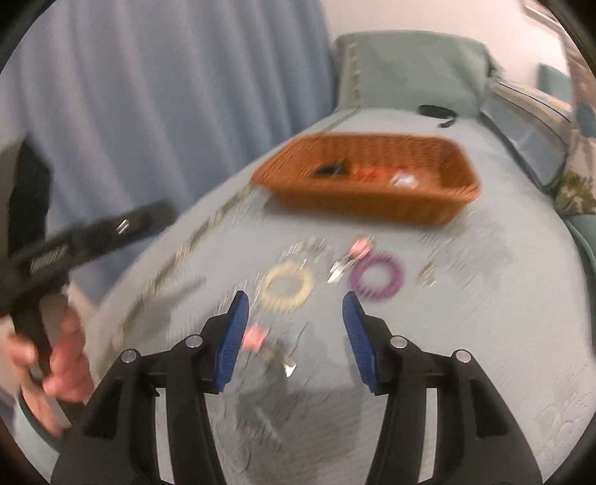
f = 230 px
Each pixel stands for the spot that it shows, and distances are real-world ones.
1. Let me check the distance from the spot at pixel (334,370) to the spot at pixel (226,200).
About 36.7 cm
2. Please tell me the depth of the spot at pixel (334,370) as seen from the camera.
About 15.8 cm
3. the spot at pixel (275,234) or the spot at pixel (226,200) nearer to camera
The spot at pixel (275,234)
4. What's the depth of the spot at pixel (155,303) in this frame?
About 25.5 cm
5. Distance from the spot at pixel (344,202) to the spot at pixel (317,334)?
About 15.6 cm
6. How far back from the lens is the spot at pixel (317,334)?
About 18.5 cm
